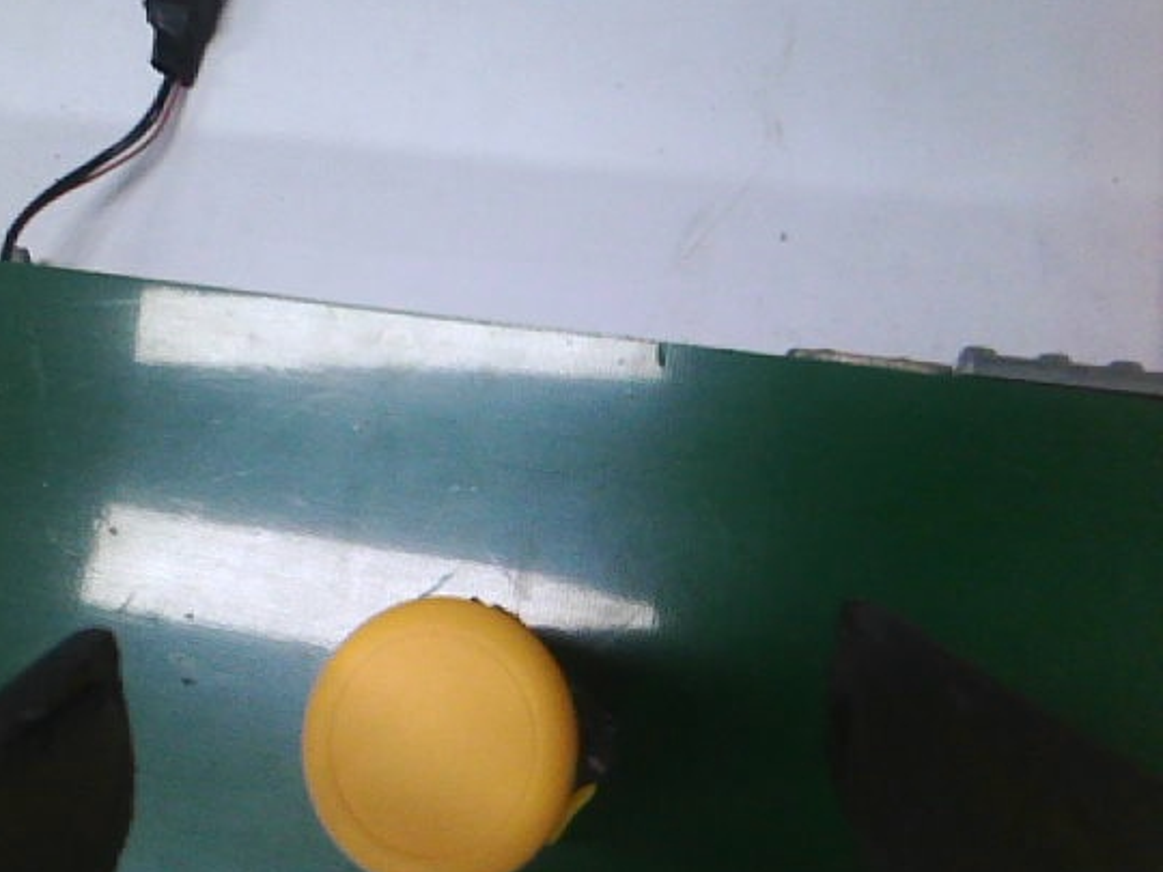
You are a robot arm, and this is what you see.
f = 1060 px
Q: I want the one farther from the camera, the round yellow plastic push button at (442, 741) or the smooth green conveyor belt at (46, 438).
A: the smooth green conveyor belt
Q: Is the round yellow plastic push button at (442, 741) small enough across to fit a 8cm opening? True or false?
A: true
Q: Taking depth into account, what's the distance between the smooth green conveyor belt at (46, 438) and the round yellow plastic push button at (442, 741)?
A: about 14.6cm
